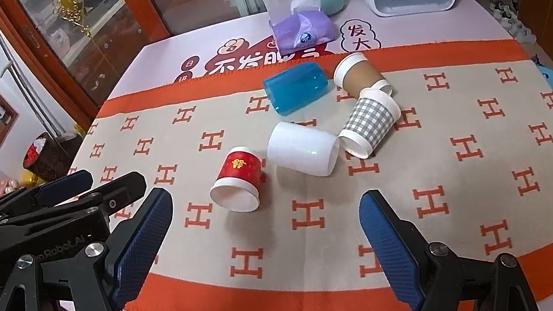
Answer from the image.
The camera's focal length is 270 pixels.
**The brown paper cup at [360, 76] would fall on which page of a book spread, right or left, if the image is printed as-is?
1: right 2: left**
1

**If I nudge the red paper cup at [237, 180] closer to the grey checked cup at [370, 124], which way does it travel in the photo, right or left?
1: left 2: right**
2

